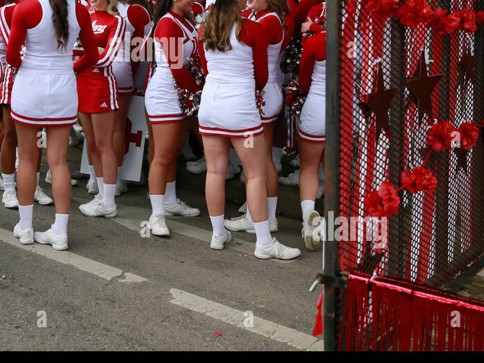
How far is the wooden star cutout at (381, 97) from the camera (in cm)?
383.8
